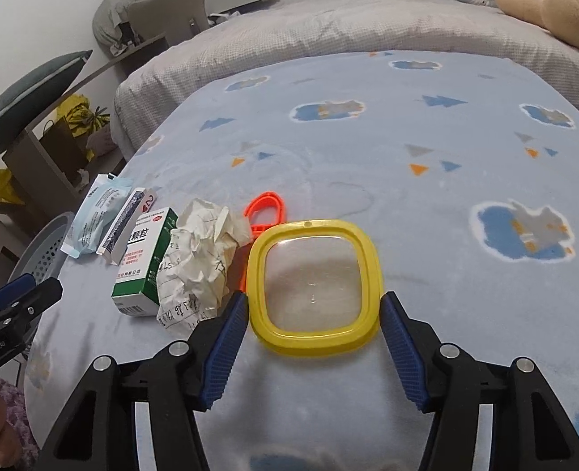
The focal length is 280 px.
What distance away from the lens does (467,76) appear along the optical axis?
0.297m

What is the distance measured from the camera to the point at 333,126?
27.1cm

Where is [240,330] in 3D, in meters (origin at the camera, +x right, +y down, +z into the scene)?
(-0.021, 0.040, 0.110)

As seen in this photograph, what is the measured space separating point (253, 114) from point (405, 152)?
211 mm

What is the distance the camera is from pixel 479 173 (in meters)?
0.181

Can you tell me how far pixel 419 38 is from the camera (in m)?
0.376

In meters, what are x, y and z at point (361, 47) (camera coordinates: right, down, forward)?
(0.130, -0.357, 0.421)

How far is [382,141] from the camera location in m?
0.235

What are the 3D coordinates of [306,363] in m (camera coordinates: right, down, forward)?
(0.008, 0.068, 0.135)

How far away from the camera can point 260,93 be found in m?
0.385

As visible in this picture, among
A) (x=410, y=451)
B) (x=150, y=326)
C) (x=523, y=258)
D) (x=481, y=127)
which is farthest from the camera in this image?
(x=481, y=127)

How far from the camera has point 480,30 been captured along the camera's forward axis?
0.327 m

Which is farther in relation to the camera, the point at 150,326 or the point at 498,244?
the point at 150,326

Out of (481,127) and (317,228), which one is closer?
(317,228)

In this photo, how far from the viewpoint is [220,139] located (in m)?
0.314

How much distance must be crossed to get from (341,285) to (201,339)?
0.095m

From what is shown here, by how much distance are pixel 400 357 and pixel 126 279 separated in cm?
17.5

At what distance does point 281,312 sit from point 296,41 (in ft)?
1.666

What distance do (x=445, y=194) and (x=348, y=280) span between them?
10.0 centimetres

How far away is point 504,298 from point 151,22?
5.824 ft

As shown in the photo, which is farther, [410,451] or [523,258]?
[523,258]

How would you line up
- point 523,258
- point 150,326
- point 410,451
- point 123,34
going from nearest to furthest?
point 410,451 < point 523,258 < point 150,326 < point 123,34

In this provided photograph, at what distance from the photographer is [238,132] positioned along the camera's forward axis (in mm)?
314
